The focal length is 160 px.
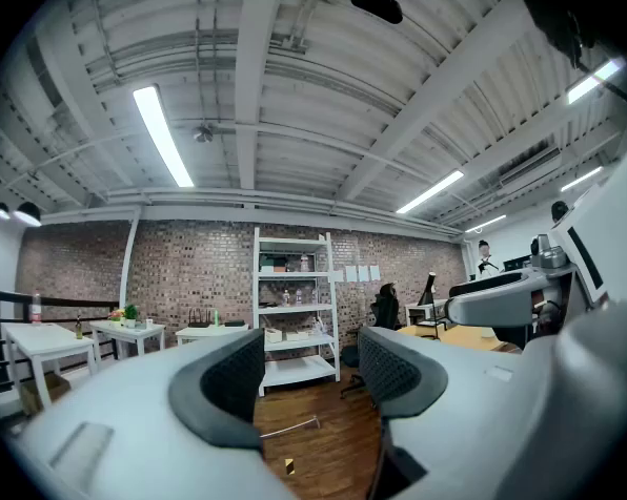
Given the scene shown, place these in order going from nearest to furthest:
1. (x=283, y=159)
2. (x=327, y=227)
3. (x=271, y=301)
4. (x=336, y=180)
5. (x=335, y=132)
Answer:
(x=335, y=132)
(x=283, y=159)
(x=271, y=301)
(x=336, y=180)
(x=327, y=227)

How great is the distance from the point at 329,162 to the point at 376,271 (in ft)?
7.287

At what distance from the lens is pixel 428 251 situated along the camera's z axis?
3.948m

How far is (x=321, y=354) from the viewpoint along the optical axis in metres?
2.256

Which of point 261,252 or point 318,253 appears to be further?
point 318,253

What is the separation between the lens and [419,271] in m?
3.579

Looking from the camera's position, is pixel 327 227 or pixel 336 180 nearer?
pixel 336 180

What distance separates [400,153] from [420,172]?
0.693m

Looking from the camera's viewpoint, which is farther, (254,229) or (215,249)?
(254,229)

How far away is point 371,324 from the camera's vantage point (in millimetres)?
2726

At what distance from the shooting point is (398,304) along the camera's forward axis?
4.782ft

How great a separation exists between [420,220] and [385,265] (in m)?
1.422

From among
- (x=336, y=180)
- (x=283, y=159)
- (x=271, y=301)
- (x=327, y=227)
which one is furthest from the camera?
(x=327, y=227)

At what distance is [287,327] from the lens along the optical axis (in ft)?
7.403

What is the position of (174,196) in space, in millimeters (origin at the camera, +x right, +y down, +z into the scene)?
(-2037, -790, 1832)

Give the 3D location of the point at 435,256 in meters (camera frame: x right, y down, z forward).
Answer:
(3.572, 0.186, 4.006)

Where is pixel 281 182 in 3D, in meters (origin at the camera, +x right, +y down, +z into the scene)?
(-0.539, -1.146, 2.538)

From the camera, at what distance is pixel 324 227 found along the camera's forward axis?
2953 millimetres

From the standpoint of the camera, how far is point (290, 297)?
94.34 inches

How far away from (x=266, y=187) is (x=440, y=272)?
198.20 inches

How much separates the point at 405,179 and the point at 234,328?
11.776 ft

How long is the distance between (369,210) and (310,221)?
1.102 meters

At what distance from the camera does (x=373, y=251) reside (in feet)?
10.555
